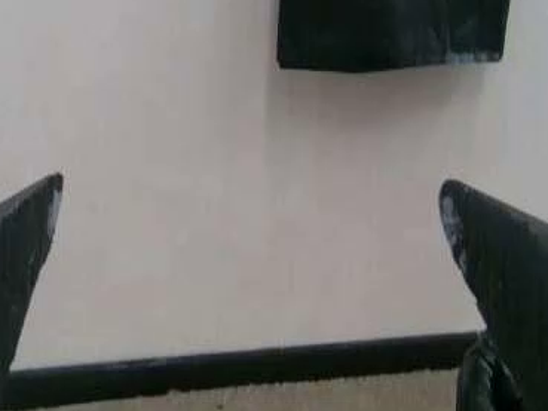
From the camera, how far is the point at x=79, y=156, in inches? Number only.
23.5
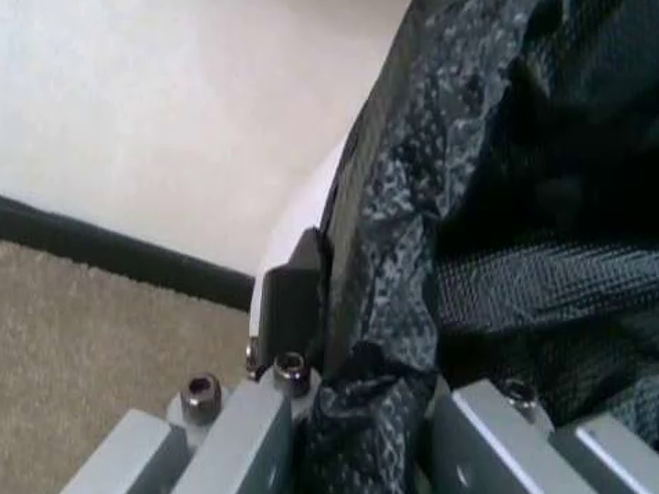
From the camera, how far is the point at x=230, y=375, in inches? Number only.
22.9
